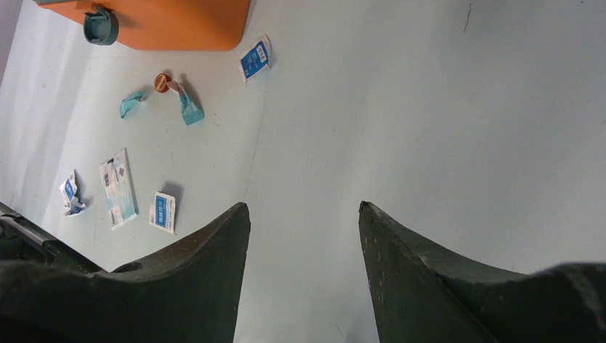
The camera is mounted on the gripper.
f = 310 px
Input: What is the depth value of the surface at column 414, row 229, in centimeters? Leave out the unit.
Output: 27.5
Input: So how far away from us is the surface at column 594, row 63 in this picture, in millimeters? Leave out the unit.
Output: 232
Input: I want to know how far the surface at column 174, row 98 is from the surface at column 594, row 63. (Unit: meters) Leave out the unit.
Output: 0.439
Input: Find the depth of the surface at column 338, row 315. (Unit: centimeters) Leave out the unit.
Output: 29.6
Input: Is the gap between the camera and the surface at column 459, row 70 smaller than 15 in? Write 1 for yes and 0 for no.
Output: 1
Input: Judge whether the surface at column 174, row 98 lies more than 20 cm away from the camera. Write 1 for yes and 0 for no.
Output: 1
